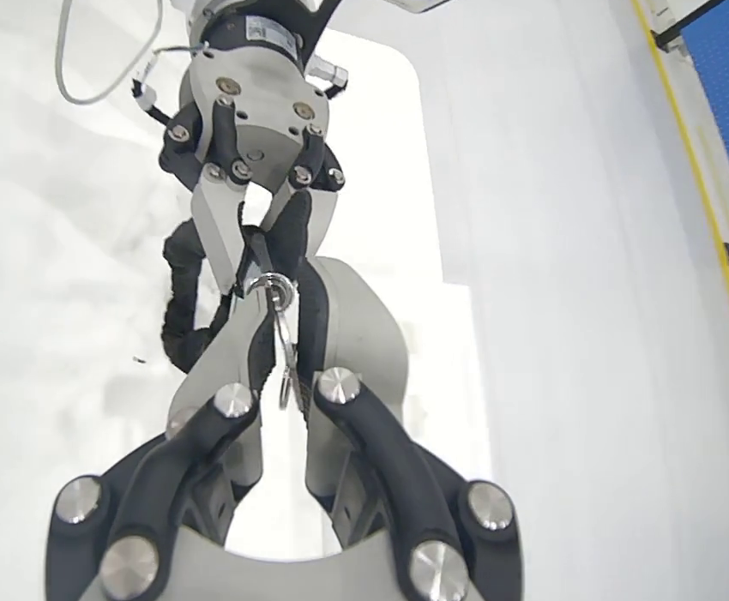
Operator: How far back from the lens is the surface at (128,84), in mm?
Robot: 425 millimeters
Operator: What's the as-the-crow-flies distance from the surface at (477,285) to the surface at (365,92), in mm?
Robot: 1024 millimeters
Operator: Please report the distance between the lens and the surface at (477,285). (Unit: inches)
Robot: 59.6 inches
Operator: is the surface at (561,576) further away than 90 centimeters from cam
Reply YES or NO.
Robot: YES
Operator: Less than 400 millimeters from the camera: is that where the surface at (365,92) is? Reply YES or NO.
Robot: NO
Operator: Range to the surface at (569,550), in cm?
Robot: 143.3 centimeters
